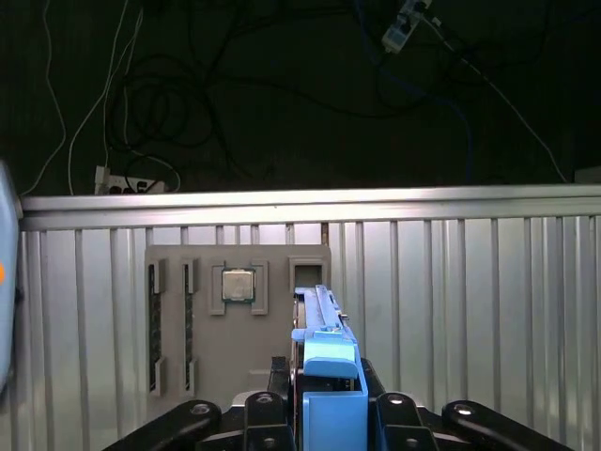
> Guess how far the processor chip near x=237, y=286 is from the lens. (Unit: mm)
401 millimetres
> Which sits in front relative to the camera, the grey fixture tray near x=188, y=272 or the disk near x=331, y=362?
The disk
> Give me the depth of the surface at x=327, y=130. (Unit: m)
1.256 metres
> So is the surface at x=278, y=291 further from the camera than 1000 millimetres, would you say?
No
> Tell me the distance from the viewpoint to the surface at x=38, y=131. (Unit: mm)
1224 millimetres
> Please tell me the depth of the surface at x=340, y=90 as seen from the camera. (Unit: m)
1.254 metres
